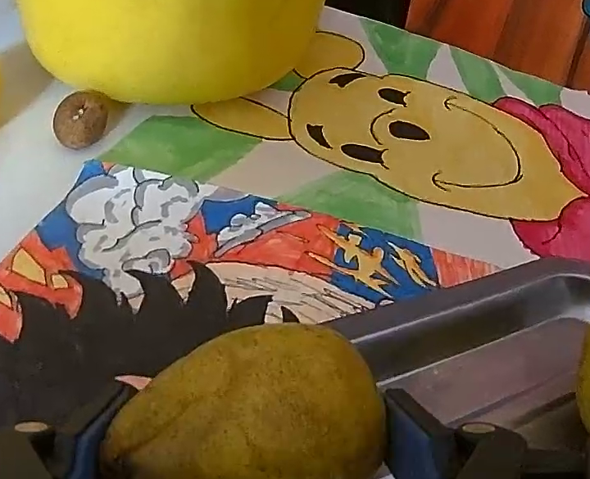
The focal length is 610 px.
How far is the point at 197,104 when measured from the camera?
0.32 m

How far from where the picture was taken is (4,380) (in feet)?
0.57

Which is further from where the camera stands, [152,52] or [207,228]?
[152,52]

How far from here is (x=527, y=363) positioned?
20.6cm

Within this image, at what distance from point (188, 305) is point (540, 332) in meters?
0.13

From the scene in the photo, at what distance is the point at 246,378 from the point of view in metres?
0.12

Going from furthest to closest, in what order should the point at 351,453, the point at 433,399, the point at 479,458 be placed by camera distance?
the point at 433,399 → the point at 351,453 → the point at 479,458

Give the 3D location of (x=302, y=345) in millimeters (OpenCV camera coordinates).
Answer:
(2, 22, 127)

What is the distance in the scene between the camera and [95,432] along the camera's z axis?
110 millimetres

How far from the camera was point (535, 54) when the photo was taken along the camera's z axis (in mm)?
629

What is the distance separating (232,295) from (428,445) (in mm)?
122

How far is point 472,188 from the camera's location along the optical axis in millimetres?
298

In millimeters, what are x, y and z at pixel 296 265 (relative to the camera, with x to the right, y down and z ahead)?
(0, 10, 230)

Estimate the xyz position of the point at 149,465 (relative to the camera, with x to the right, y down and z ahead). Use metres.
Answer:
(-0.027, 0.043, 0.107)

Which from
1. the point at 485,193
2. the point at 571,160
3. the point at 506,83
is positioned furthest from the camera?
the point at 506,83

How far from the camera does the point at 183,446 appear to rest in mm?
108

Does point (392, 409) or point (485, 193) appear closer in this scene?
point (392, 409)

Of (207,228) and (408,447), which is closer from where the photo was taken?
(408,447)

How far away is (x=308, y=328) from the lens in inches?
5.26

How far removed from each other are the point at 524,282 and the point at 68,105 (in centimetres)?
21.6

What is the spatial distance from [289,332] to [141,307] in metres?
0.09

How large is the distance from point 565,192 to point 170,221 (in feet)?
0.70

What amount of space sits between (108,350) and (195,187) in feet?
0.28
